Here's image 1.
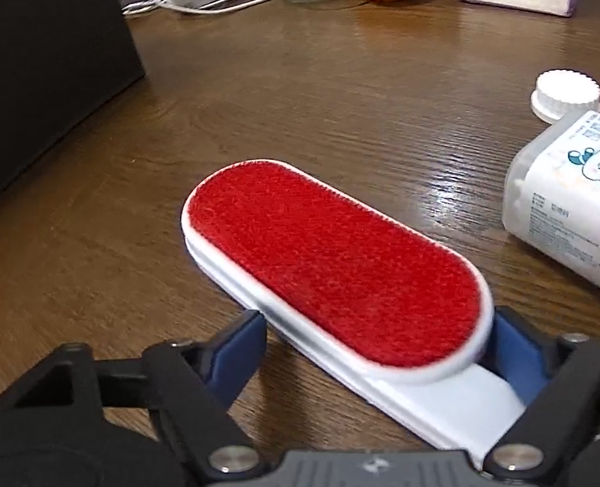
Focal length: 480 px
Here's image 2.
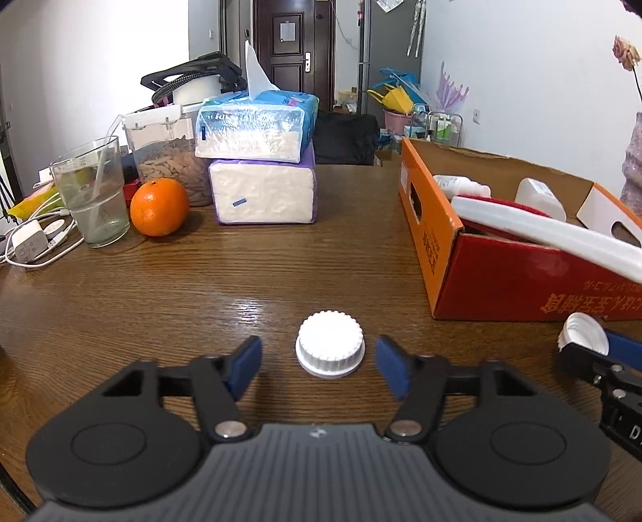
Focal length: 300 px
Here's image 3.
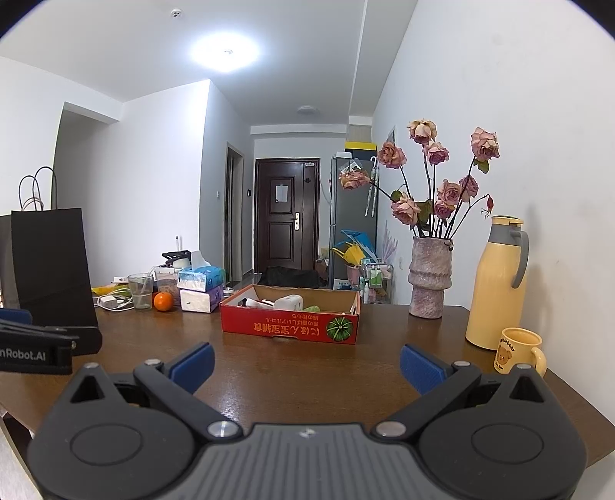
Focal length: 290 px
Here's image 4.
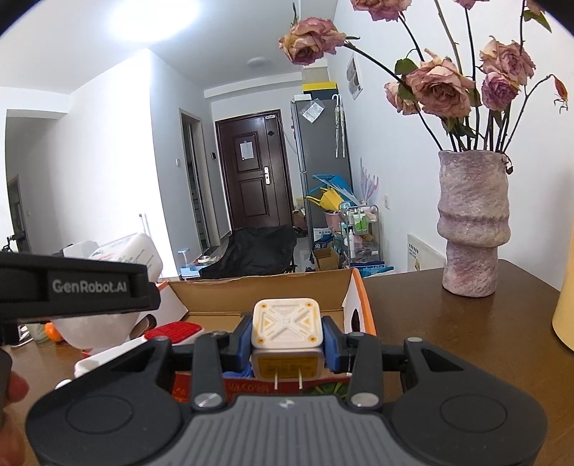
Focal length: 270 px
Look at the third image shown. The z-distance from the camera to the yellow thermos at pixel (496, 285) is 0.55 m.
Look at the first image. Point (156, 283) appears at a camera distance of 0.21 m.
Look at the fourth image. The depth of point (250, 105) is 4.10 m.
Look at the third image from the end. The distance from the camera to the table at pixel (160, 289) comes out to 0.22 m.
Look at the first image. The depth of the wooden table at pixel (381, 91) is 0.28 m.
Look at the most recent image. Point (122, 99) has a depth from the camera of 2.15 m.
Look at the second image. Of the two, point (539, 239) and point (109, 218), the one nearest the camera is point (539, 239).
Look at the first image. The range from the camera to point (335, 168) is 0.24 m.
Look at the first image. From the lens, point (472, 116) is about 0.25 m away.
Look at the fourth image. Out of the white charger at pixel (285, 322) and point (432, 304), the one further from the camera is point (432, 304).
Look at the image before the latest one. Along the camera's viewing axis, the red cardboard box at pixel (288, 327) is 0.65 m out.
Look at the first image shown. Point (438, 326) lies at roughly 0.13 m from the camera.
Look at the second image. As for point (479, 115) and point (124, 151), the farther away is point (479, 115).
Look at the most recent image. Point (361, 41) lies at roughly 1.36 m from the camera.
